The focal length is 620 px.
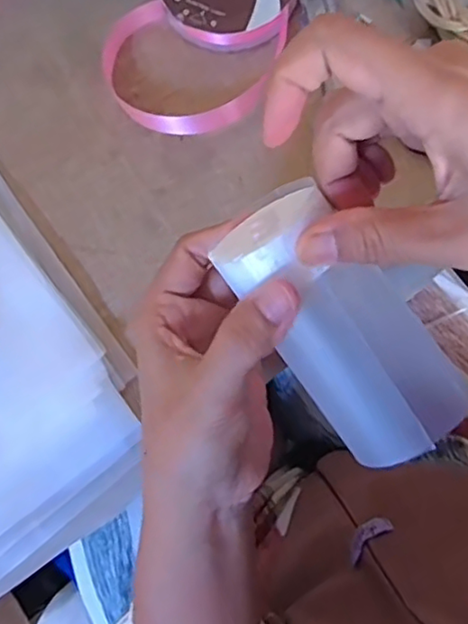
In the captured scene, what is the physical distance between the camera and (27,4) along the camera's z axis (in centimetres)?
43.9

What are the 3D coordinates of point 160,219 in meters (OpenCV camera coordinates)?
(-0.045, -0.058, 0.385)

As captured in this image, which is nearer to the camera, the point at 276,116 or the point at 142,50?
the point at 276,116

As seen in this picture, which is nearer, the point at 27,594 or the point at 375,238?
the point at 375,238

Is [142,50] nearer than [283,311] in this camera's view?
No

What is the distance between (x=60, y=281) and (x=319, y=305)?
20.1cm

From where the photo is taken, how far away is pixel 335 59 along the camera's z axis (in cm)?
18.2

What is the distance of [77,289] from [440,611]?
259 mm

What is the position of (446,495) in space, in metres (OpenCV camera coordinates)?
(0.130, 0.111, 0.382)

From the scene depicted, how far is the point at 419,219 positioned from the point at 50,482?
0.817 feet

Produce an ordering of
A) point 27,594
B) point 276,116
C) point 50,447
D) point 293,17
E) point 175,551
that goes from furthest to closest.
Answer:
point 27,594, point 293,17, point 50,447, point 175,551, point 276,116

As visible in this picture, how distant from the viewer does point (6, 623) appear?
0.731 m

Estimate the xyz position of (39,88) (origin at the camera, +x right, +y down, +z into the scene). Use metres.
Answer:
(-0.134, -0.155, 0.421)

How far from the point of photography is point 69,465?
349 mm

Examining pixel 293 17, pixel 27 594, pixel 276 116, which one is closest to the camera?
pixel 276 116

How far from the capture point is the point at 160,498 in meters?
0.266

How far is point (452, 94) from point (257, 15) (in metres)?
0.262

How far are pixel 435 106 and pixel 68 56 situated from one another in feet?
1.057

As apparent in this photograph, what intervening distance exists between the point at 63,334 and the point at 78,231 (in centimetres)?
6.7

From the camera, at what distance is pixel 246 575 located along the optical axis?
29.6 cm

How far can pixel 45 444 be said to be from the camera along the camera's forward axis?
35.1 cm

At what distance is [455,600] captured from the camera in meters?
0.304

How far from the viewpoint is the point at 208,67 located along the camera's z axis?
16.42 inches
